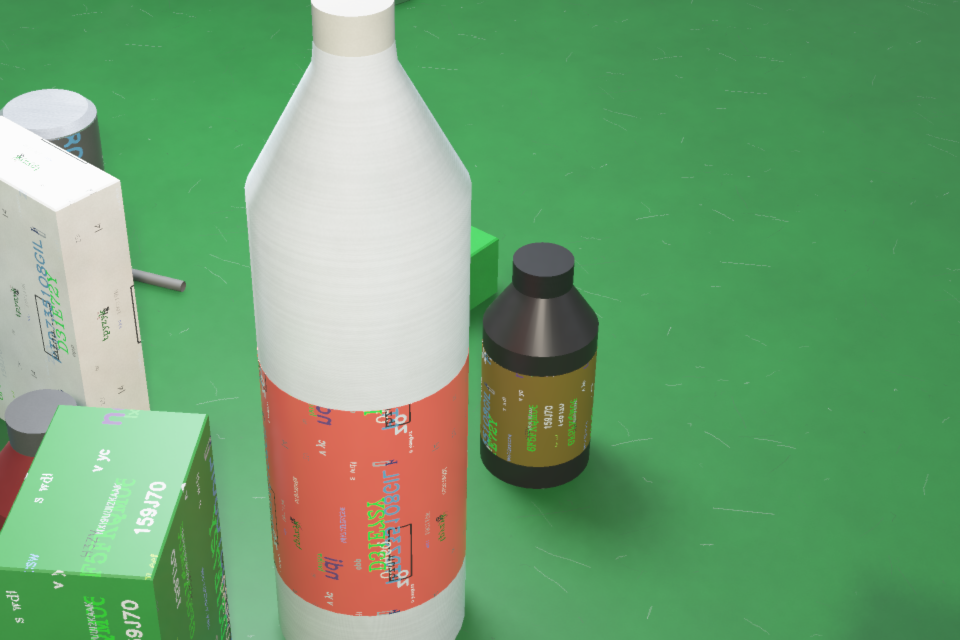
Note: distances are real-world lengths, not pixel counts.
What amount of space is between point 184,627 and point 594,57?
0.722 meters

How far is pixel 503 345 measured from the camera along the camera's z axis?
799 mm

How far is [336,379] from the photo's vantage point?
639 millimetres

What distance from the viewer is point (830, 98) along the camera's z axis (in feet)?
3.911

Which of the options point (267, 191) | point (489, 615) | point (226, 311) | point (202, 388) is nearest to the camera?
point (267, 191)

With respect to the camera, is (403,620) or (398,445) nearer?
(398,445)

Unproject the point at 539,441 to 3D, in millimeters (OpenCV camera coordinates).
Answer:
(30, 61, 825)

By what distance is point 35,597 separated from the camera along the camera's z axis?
576 mm

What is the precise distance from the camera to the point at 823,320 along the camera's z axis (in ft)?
3.176

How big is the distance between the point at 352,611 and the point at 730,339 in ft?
1.089

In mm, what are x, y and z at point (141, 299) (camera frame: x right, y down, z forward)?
(-201, -12, 974)

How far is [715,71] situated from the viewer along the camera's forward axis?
122.3 cm

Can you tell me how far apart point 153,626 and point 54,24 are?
0.796 m

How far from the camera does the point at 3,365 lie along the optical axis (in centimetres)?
85.0

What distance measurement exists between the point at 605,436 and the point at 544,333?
0.355 ft

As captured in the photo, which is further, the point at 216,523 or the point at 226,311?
the point at 226,311

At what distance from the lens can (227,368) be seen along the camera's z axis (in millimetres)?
921

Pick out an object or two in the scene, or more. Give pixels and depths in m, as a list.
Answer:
- bottle (363,342): 0.628 m
